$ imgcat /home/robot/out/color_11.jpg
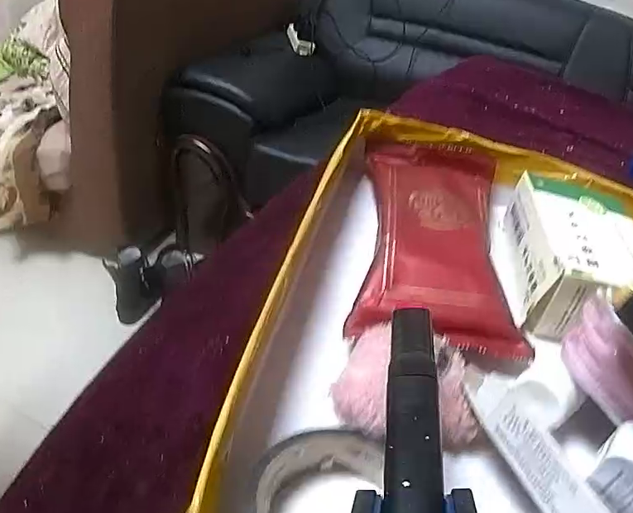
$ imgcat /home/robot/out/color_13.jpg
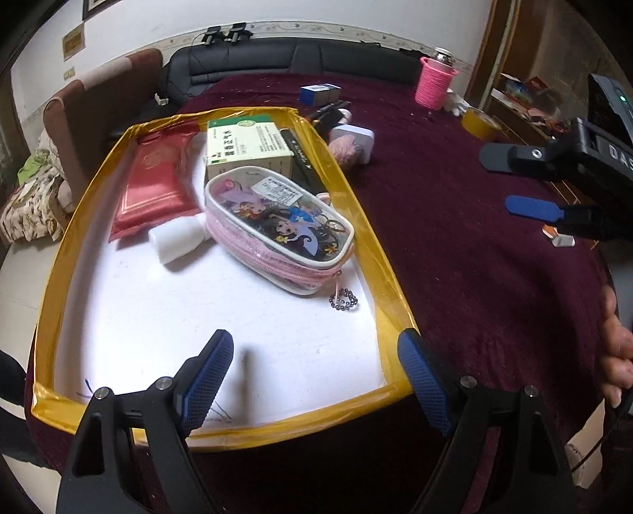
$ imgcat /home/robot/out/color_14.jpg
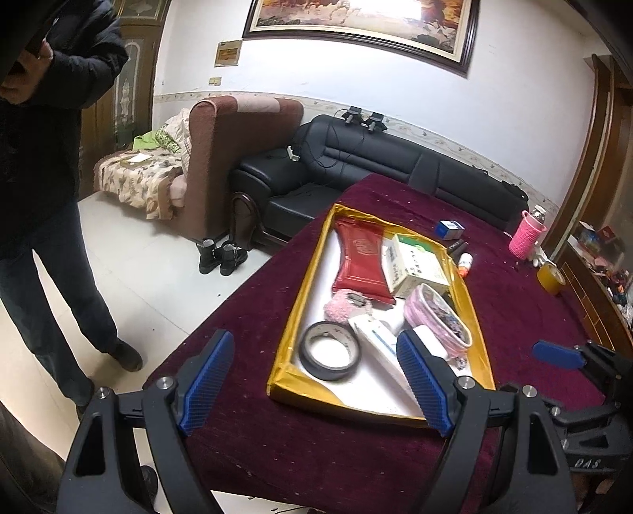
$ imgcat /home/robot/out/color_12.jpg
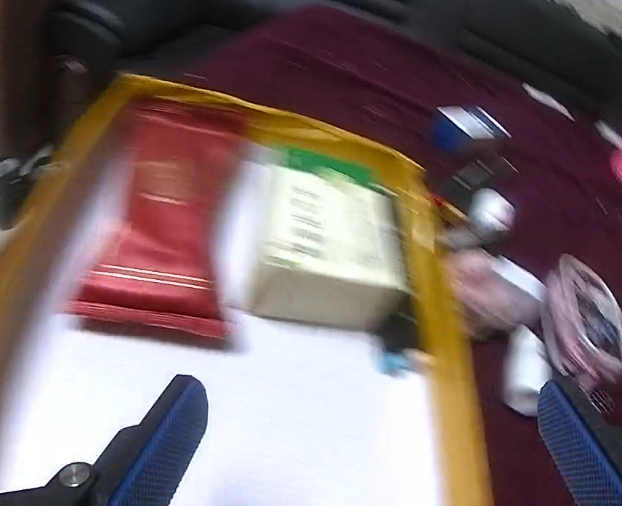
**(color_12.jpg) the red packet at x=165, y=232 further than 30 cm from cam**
Nope

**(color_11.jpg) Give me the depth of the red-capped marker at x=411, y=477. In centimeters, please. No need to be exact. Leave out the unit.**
11

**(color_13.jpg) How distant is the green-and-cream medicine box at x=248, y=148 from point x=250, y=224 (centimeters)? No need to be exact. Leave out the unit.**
9

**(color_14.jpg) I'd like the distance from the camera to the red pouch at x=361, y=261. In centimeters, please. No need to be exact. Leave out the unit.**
32

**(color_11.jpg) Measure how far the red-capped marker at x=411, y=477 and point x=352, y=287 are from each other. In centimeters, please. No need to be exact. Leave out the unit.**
15

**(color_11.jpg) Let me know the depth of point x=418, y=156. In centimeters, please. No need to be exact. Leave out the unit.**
33

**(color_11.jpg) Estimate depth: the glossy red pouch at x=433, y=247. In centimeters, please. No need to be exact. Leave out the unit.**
24

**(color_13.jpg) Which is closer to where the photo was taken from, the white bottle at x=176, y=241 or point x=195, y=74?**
white bottle at x=176, y=241

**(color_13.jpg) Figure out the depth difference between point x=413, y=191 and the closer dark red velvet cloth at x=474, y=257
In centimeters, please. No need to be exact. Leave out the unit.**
5

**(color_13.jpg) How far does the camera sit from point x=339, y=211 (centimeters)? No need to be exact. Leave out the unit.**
19

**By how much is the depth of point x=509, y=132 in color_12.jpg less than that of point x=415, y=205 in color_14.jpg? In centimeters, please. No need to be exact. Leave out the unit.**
14

